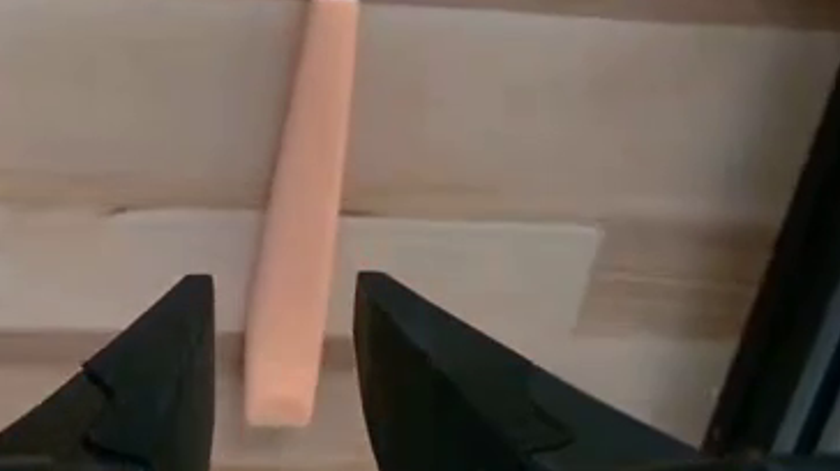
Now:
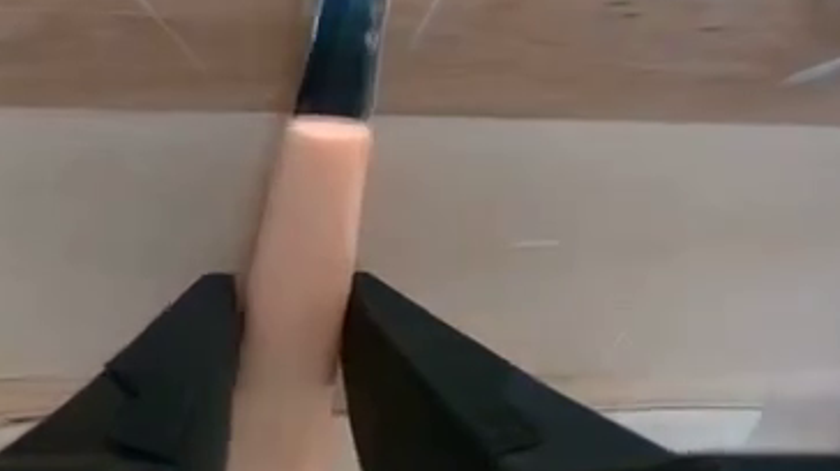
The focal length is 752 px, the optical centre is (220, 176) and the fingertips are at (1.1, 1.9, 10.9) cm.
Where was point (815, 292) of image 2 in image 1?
[622, 137]
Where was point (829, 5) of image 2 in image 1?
out of view
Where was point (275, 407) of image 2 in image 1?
[300, 225]
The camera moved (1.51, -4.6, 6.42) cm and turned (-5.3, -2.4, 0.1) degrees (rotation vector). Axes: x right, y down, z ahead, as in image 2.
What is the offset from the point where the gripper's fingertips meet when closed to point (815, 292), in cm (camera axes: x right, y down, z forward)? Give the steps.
In image 1: (622, 137)
Lens distortion: small
With the camera's turn undone = (622, 137) rotated by (5.3, 2.4, -0.1) degrees = (667, 64)
Parallax in y = 64 - 292 = -228 px
Pixels from centre = 64 - 176 = -112 px
Depth = (focal length * move down - pixels from centre * move ahead) / parallax = (752 * (-4.6) - (-112) * 6.42) / (-228) = (-3459.2 - (-719.04)) / (-228) = -2740.16 / (-228) = 12.0 cm
Right of the camera = (x - centre x) * depth / focal length = (815 - 220) * 12.0 / 752 = 9.5 cm
Down from the camera = (y - centre y) * depth / focal length = (292 - 176) * 12.0 / 752 = 1.9 cm
From the fingertips = (right, down, depth) - fingertips = (9.5, 1.9, 12.0) - (1.1, 1.9, 10.9) = (8.4, 0.0, 1.1) cm
Would the fingertips close on that exact spot? no
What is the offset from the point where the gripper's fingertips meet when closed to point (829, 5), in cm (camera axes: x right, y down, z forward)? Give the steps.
In image 1: out of view, so can't triangulate
Depth ≈ 9.6 cm
Right of the camera = (x - centre x) * depth / focal length = (829 - 220) * 9.6 / 752 = 7.8 cm
Down from the camera = (y - centre y) * depth / focal length = (5 - 176) * 9.6 / 752 = -2.2 cm
From the fingertips = (right, down, depth) - fingertips = (7.8, -2.2, 9.6) - (1.1, 1.9, 10.9) = (6.7, -4.1, -1.3) cm
Would the fingertips close on that exact spot? no
